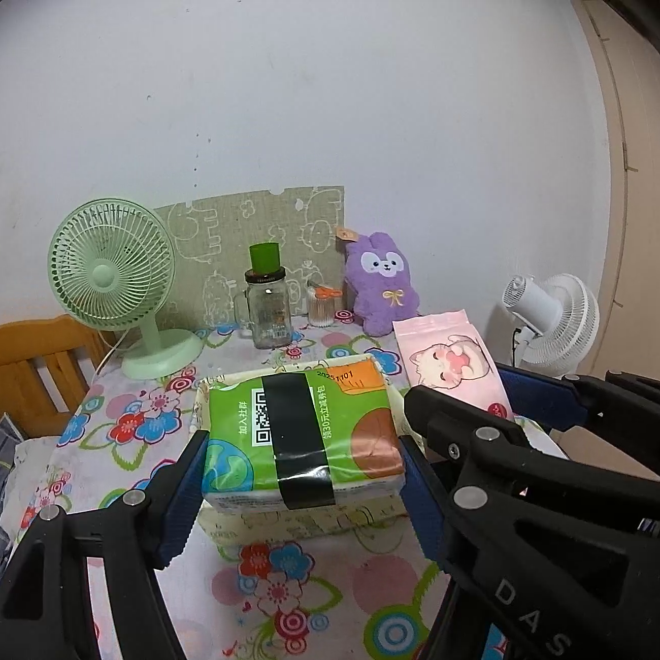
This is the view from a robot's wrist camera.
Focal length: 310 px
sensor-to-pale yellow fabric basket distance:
237 mm.
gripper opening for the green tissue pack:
68 mm.
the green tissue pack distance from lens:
108 mm.
